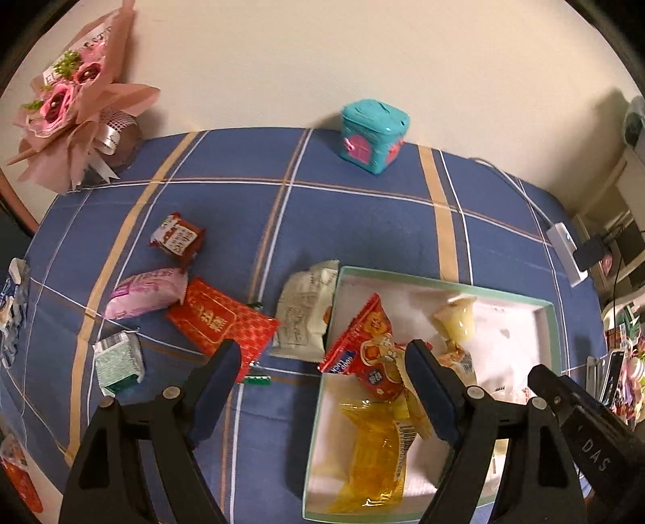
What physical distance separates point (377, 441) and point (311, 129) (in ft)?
1.487

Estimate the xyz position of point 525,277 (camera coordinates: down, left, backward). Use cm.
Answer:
(0.0, -29.6, -26.9)

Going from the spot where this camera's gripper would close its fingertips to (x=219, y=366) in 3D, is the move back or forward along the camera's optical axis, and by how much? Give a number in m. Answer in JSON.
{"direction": "back", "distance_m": 0.045}

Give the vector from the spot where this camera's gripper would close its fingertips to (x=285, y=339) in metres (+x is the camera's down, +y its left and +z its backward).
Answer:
(0.019, 0.031, -0.078)

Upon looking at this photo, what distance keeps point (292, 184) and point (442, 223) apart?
206mm

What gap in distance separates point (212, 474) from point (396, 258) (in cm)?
29.9

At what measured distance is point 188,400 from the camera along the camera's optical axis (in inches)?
2.61

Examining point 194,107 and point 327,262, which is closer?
point 327,262

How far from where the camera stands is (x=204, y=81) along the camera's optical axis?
29.9cm

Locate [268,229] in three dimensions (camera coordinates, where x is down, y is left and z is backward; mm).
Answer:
(-55, 61, -280)

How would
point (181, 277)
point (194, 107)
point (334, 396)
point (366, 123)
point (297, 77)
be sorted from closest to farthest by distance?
point (334, 396), point (181, 277), point (366, 123), point (297, 77), point (194, 107)

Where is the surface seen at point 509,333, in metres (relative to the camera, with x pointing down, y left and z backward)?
(0.069, -0.229, -0.233)

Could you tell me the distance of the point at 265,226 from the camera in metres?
0.281

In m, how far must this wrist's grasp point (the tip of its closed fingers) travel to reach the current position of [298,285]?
0.097

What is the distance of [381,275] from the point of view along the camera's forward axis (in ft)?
0.770

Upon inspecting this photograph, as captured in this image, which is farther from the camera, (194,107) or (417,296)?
(194,107)

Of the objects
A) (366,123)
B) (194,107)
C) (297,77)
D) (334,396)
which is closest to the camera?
(334,396)

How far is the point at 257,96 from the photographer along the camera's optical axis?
1.101 ft

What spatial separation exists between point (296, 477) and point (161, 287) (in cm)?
21.7

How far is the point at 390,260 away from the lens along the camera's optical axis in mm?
268

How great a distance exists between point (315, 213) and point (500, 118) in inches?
15.44

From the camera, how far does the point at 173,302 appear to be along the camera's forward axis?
21.2 centimetres

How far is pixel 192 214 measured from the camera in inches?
11.35

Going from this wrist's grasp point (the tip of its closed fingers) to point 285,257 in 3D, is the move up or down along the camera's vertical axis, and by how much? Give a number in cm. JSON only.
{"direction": "up", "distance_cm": 5.6}

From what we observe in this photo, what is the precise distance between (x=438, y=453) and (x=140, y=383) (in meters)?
0.313

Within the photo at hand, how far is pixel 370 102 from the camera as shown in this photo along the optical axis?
0.287 metres

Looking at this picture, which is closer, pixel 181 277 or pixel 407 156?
pixel 181 277
